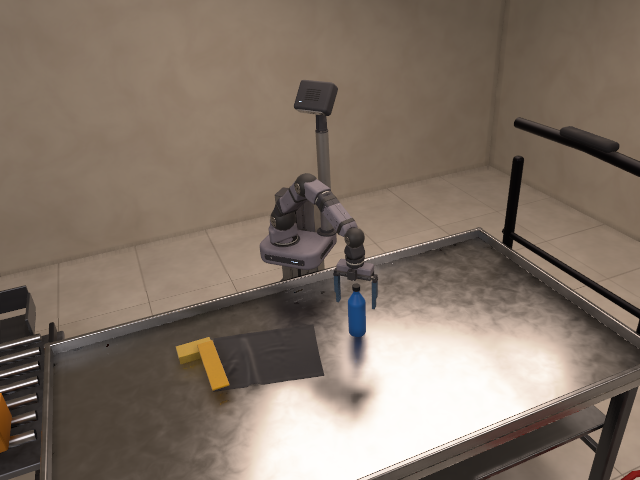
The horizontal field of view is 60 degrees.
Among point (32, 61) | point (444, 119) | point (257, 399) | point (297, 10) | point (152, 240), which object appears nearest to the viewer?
point (257, 399)

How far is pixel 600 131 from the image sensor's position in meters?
4.34

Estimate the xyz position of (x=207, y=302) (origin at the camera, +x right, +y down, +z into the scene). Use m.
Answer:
(-0.469, 0.260, 2.287)

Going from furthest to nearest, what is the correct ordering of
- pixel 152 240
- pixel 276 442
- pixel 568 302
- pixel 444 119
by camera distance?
pixel 444 119, pixel 152 240, pixel 568 302, pixel 276 442

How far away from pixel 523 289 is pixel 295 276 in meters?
1.02

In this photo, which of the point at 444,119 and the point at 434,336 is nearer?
the point at 434,336

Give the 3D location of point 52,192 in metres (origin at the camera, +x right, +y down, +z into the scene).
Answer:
(-2.034, -0.361, 4.173)

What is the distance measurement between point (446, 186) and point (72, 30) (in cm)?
344.4

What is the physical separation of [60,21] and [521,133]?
3963 mm

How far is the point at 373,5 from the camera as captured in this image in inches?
177.45

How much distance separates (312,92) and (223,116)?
2.50 m

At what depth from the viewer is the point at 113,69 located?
3.96 m

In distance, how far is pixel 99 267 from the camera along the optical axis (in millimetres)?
4339

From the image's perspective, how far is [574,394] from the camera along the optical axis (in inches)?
68.50

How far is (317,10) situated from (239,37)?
669mm

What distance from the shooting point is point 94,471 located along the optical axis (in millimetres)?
1641

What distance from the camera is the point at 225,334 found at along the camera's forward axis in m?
2.17

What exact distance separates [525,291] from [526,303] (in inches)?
3.44

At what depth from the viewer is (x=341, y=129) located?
4892 mm

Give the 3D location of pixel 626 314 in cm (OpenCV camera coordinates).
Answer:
(194.7, 47.3, 348.6)

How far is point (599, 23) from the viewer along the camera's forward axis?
4.12 meters

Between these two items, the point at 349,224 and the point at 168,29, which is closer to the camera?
the point at 349,224
